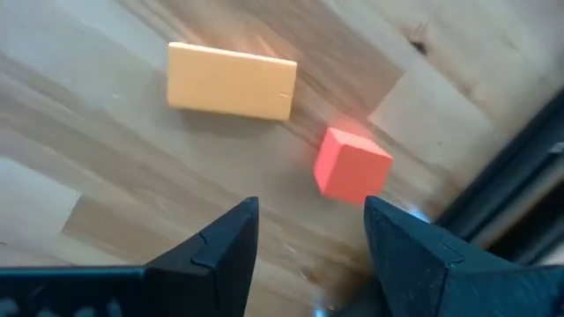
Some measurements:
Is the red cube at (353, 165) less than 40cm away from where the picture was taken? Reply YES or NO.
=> YES
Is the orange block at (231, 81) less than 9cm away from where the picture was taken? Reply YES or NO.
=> NO
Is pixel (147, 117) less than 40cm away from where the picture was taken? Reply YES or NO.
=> YES
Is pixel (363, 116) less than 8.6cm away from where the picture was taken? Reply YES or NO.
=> NO
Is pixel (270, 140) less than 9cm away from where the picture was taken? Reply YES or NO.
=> NO
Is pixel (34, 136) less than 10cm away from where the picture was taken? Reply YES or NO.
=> NO
